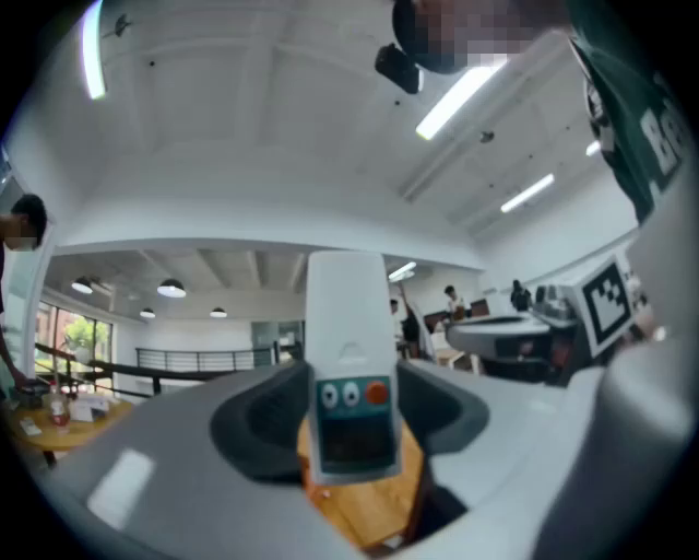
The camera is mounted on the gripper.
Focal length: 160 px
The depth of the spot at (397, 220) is 242.6 cm.
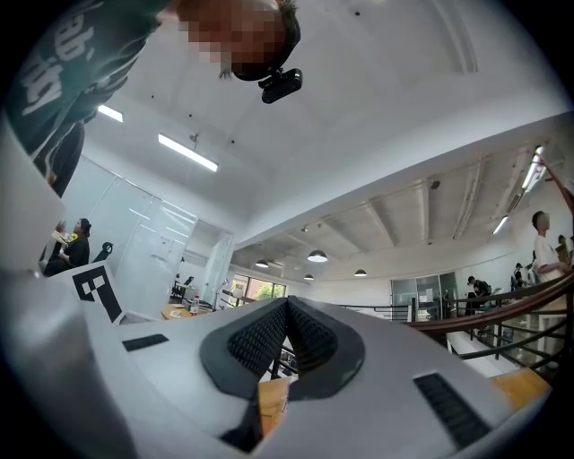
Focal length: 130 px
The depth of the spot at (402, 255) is 386.2 cm.
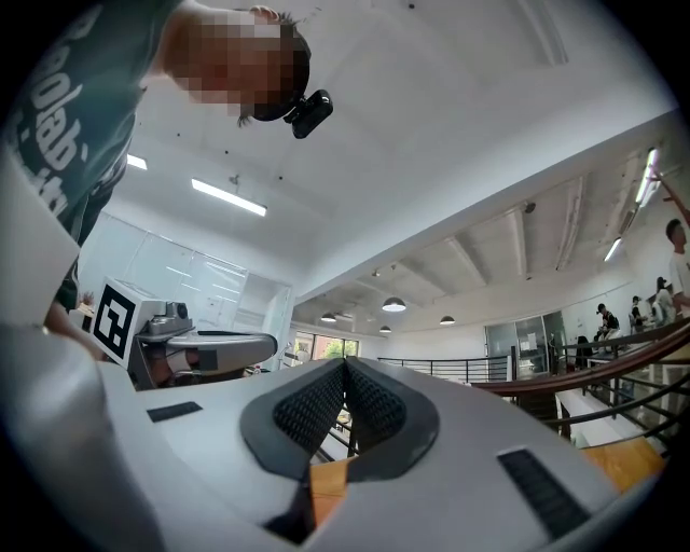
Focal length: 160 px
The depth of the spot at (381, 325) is 567.1 cm.
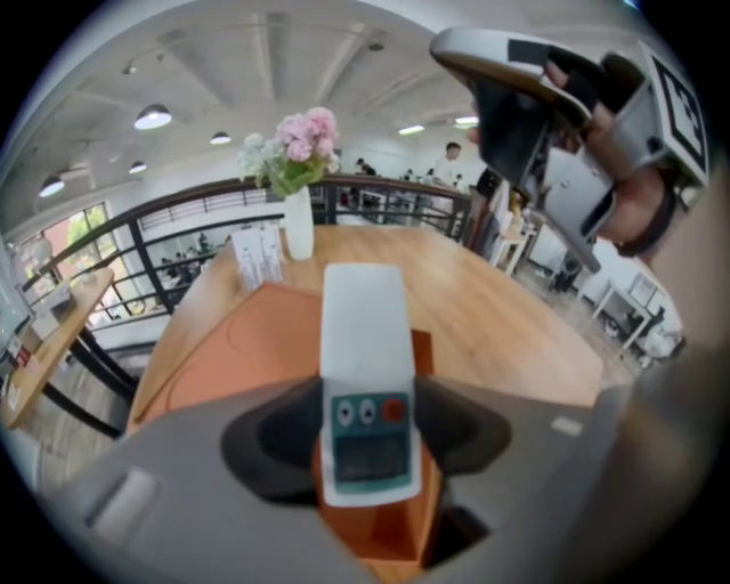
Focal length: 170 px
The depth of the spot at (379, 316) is 10.4 cm.
